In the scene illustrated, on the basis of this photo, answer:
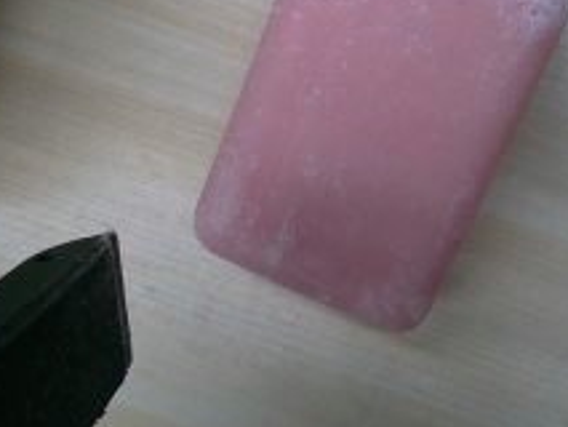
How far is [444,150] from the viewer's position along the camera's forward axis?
0.349ft

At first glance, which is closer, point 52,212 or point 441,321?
point 441,321

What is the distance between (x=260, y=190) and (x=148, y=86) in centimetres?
5.3

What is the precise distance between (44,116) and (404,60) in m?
0.10

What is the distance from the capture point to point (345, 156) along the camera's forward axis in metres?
0.11

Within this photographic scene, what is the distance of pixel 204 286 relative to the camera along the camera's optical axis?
0.508ft

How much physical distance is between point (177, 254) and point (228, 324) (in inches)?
0.88

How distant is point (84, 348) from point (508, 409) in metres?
0.11

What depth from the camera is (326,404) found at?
5.96 inches

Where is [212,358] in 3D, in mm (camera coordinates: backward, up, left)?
(-157, -39, 19)

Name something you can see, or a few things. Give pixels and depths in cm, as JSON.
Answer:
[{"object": "pink soap", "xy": [385, 110], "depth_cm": 10.8}]

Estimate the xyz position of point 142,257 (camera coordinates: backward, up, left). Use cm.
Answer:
(-15.8, -1.2, 3.6)

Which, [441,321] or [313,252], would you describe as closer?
[313,252]

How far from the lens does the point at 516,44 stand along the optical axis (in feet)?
0.33

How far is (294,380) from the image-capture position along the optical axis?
152 mm

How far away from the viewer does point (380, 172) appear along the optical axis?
11.0cm

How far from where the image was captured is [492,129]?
10.4cm
